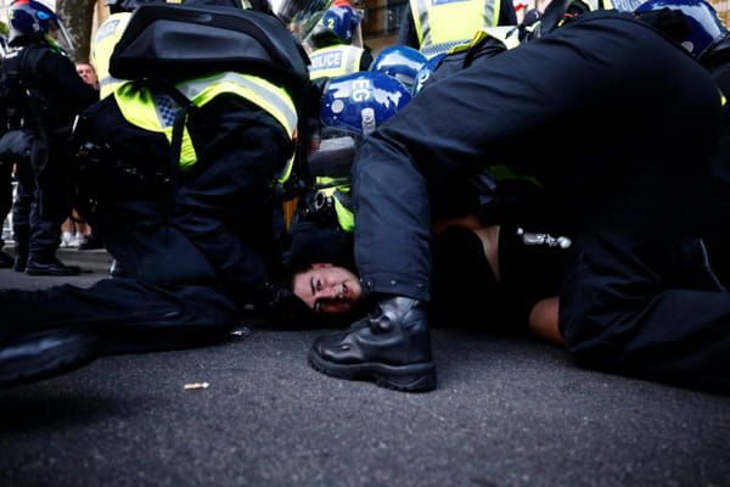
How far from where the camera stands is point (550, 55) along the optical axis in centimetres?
94

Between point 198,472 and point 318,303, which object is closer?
point 198,472

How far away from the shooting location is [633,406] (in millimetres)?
890

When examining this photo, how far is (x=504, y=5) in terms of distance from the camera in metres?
2.33

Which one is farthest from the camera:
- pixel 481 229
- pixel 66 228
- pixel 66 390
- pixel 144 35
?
pixel 66 228

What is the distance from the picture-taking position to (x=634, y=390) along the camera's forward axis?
983 mm

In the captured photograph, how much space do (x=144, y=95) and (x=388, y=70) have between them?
115 centimetres

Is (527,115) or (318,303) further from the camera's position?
(318,303)

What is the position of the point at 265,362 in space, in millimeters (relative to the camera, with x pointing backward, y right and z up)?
(-1125, -234, -280)

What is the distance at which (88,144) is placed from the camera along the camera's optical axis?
1.27 meters

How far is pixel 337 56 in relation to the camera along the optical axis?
2.54m

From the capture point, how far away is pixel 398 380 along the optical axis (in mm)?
920

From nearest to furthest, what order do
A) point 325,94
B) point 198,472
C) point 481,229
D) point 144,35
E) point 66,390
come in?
point 198,472
point 66,390
point 144,35
point 481,229
point 325,94

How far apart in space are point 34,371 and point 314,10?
1785 mm

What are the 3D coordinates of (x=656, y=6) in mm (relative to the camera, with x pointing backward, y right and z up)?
(-1529, 934, 758)

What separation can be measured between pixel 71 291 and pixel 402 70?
5.20 ft

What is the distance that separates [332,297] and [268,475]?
97cm

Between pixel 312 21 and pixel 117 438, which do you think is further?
pixel 312 21

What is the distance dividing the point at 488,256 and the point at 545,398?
61 centimetres

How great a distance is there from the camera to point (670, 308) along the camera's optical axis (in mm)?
1014

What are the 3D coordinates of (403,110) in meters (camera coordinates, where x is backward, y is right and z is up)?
(-1.02, 0.08, 0.29)

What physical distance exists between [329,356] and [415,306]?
0.22 m

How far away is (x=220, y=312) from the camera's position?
129 centimetres
